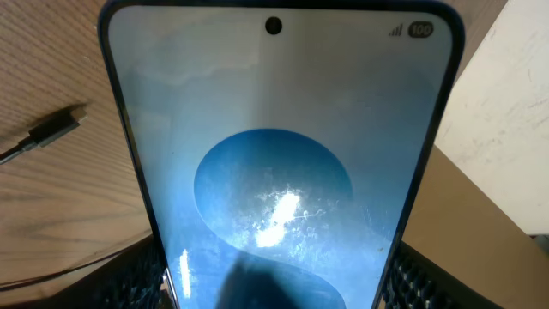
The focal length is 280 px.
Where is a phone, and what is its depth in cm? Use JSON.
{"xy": [280, 95], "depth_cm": 6.8}
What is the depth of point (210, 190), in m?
0.082
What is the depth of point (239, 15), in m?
0.060
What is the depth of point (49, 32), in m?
0.126
